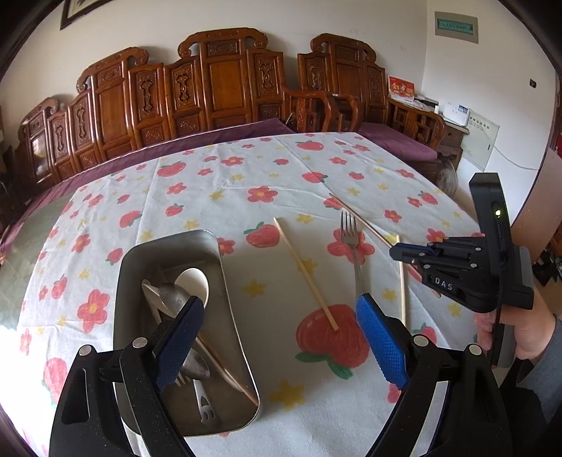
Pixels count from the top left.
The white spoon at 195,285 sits 218 millimetres from the camera.
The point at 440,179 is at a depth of 1310 millimetres.
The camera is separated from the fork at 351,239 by 301 millimetres.
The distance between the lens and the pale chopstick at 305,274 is 257 millimetres.
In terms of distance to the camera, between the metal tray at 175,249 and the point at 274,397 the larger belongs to the metal tray at 175,249.
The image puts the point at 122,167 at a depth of 793 millimetres.
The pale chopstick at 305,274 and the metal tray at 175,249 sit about 161 millimetres from each other.
